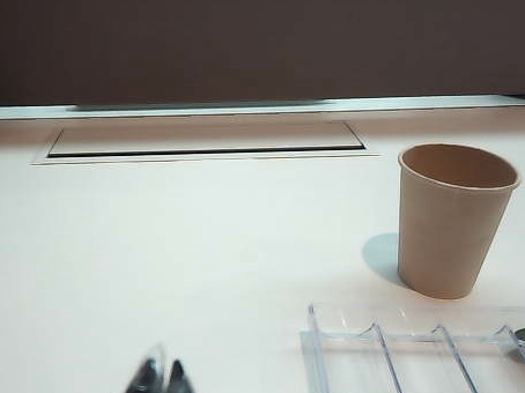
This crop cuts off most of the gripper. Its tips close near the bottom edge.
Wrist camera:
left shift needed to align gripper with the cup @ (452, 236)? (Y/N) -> N
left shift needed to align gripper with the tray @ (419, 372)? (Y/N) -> N
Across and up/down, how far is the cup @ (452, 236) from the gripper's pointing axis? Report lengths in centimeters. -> right 16.6 centimeters, down 12.7 centimeters
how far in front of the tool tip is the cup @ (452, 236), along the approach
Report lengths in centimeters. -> roughly 22.1 centimeters
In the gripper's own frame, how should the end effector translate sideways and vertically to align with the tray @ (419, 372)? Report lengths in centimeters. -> right 12.9 centimeters, down 17.5 centimeters
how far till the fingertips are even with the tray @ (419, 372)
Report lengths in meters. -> roughly 0.151 meters
